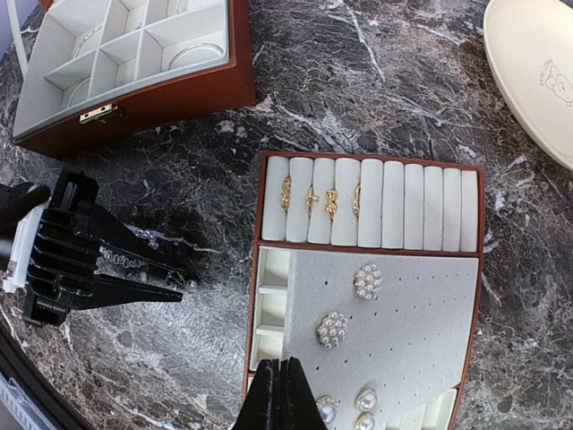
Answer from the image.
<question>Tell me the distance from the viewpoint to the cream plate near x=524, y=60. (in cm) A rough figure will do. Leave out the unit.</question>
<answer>19</answer>
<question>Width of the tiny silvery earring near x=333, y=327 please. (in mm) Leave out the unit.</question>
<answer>13</answer>
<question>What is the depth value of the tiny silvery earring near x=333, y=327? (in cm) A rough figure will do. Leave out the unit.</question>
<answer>11</answer>
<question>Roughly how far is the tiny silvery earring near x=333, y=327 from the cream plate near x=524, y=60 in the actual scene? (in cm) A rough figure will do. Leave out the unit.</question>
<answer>29</answer>
